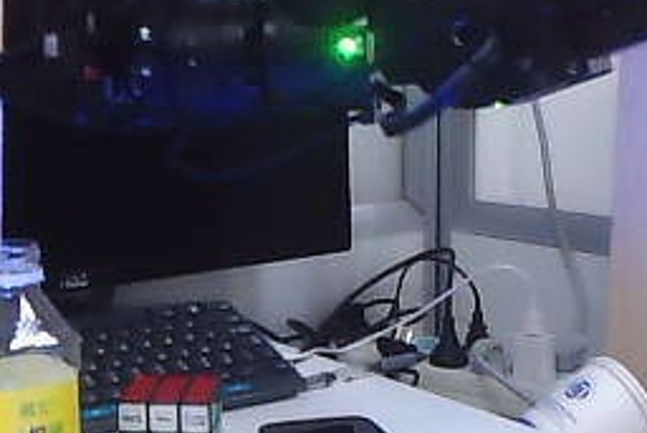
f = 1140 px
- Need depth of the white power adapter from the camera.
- I'd estimate 1.027 meters.
